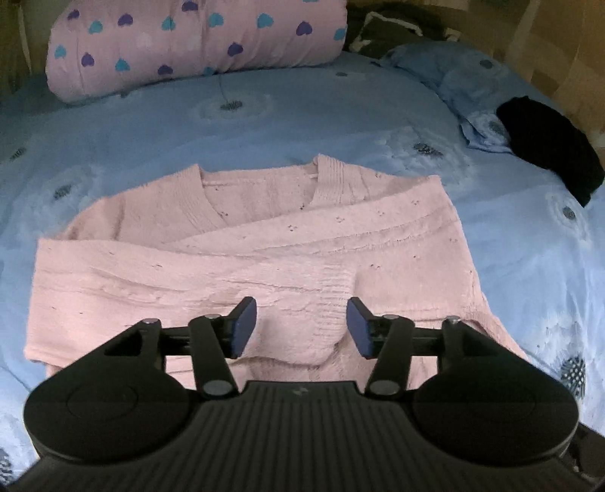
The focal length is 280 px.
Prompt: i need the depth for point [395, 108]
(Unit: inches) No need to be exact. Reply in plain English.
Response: Looking through the camera, point [395, 108] is about 21 inches away.

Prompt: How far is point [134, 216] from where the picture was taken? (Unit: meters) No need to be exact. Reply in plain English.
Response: The z-distance from the camera to point [134, 216] is 0.28 meters.

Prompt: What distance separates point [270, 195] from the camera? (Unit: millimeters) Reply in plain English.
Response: Point [270, 195] appears at a camera distance of 319 millimeters.

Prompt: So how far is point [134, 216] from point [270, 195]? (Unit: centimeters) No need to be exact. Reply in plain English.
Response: The real-world distance between point [134, 216] and point [270, 195] is approximately 16 centimeters.

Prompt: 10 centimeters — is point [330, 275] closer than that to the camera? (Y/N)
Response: N

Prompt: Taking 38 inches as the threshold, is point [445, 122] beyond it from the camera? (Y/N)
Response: N

